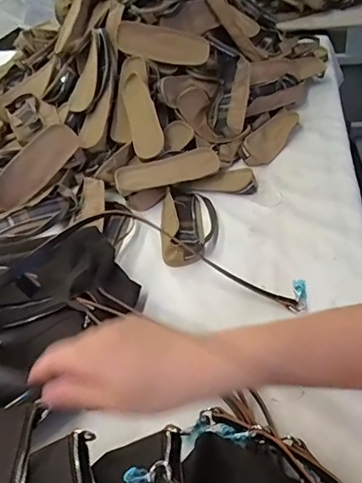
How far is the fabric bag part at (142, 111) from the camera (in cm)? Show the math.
Endpoints: (131, 74), (153, 158)
Actual span ≈ 16.7 cm
Apparent span = √((153 - 131)² + (158 - 74)²) = 87 px
Focal length ≈ 450 px
Depth = focal length · actual span / apparent span = 450 · 16.7 / 87 = 86.4 cm
